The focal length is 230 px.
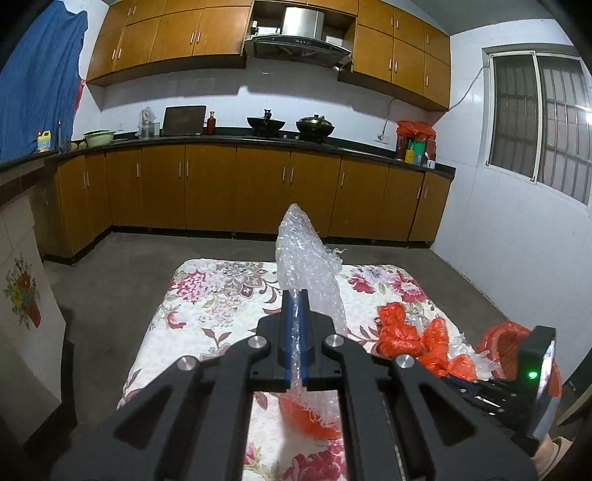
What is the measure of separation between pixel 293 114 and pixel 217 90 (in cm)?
75.4

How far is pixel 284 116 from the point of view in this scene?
185.5 centimetres

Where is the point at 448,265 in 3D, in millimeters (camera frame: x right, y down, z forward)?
(1431, 221, 1753)

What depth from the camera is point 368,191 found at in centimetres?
169.1

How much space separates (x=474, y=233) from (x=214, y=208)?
2118 mm

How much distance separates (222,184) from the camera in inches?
60.01

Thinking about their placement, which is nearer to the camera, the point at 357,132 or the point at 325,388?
the point at 325,388

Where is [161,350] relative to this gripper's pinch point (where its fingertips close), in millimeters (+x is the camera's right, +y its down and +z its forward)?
(-187, 119, 124)

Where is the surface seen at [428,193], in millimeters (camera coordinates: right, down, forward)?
(1202, -435, 1758)

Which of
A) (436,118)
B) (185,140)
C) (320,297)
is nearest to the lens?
(320,297)

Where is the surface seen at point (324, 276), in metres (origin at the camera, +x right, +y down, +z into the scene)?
(0.019, 0.022, 0.141)

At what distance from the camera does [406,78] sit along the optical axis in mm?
1466

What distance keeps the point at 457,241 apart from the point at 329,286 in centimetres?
212.5

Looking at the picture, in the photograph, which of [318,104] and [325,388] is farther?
[318,104]

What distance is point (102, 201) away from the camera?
1.31m

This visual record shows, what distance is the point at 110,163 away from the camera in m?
1.27

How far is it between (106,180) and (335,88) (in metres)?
2.19

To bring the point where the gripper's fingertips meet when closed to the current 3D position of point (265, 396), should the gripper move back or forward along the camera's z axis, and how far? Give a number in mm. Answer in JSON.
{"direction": "forward", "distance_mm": 96}

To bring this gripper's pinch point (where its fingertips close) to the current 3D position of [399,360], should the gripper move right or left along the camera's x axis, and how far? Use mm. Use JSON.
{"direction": "right", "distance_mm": 37}

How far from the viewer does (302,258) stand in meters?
0.14

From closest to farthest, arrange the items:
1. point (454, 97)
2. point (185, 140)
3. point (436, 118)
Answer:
point (185, 140) → point (454, 97) → point (436, 118)

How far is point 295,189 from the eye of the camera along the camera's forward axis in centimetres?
161.8

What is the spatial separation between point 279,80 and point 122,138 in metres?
1.67

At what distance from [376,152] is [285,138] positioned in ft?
3.38

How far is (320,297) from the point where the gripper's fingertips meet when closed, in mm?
16

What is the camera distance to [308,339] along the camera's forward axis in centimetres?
8.1

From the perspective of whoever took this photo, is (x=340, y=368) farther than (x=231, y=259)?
No
